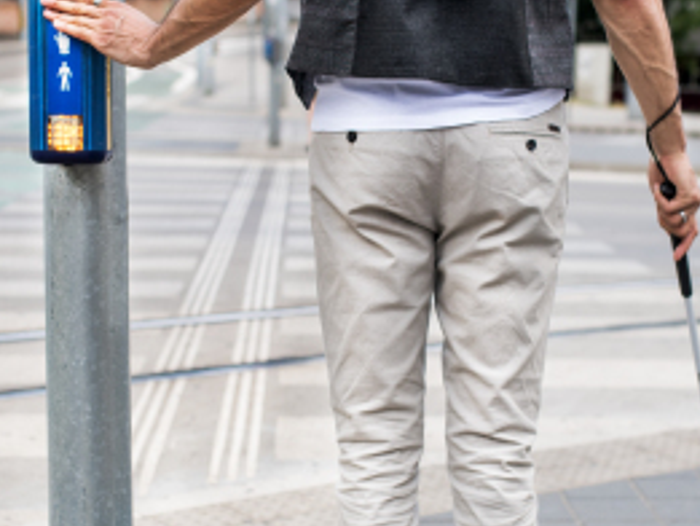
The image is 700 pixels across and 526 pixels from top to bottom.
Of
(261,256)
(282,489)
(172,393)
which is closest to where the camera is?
(282,489)

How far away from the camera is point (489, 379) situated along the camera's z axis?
2467 mm

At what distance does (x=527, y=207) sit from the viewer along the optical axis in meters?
2.45

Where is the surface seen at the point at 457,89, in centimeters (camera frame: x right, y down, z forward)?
(18, -29, 244)

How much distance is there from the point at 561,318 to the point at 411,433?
5.40 metres

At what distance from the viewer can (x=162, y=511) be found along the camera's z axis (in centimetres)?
434

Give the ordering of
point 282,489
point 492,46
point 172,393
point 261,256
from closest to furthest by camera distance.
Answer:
point 492,46, point 282,489, point 172,393, point 261,256

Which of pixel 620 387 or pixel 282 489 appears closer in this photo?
pixel 282 489

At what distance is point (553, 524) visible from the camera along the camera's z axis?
13.6 feet

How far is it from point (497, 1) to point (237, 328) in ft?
16.4

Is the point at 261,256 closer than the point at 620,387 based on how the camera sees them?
No

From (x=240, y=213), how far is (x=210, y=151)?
6.69m

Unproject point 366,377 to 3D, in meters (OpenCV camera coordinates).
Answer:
(0.03, 0.20, 2.48)

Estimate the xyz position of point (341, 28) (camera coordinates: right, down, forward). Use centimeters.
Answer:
(-1, -39, 241)

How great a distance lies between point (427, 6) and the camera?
2.41 m

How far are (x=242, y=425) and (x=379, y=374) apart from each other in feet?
10.2

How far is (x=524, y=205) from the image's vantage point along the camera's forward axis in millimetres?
2446

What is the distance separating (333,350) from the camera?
8.27 ft

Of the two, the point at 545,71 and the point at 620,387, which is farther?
the point at 620,387

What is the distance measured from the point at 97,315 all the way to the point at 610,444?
9.33ft

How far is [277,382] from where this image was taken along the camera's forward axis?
623cm

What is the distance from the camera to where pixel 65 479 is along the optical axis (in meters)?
2.67

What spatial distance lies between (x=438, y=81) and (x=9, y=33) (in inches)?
2735
